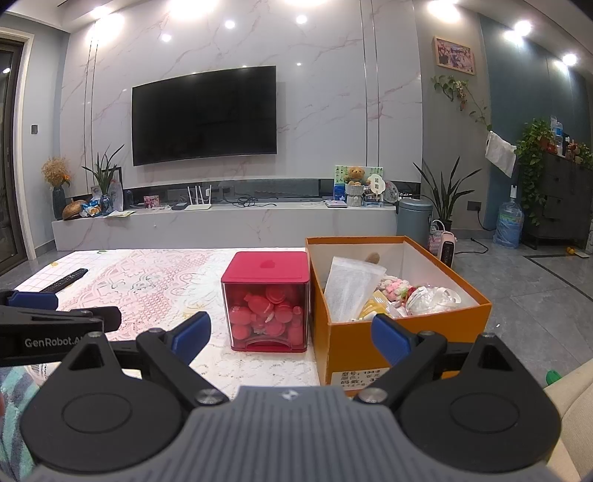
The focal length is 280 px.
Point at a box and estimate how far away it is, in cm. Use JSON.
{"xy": [264, 285], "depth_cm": 34.7}
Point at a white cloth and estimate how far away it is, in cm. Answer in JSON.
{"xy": [499, 151], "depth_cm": 172.8}
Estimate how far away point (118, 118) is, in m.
1.74
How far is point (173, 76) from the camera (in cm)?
165.2
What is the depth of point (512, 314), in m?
1.02
